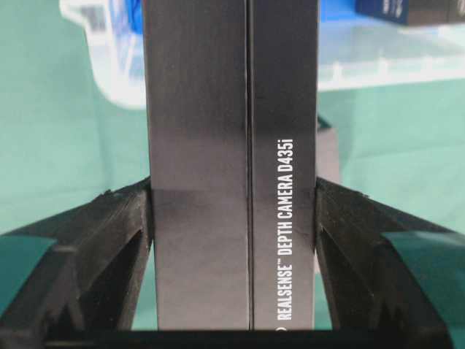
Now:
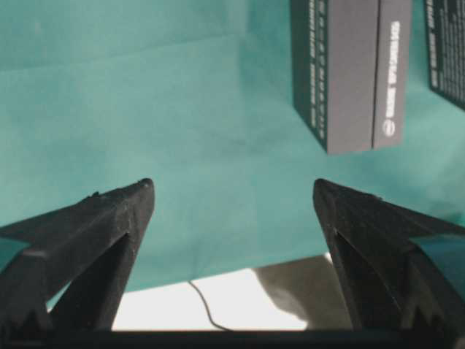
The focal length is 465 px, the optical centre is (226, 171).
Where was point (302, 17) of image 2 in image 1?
hidden
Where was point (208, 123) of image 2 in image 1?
hidden
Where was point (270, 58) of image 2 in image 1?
hidden
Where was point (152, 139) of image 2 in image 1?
hidden
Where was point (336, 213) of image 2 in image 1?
on the gripper
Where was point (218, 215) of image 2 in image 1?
hidden
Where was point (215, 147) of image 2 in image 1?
hidden
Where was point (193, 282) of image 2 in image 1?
out of view
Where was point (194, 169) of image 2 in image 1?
hidden
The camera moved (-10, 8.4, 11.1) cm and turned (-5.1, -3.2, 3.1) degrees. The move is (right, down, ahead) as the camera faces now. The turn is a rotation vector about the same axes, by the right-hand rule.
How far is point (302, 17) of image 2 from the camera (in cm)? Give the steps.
In image 1: hidden, so can't triangulate
Depth ≈ 32.2 cm
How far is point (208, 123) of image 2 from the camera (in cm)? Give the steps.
In image 1: hidden, so can't triangulate
Depth ≈ 39.0 cm
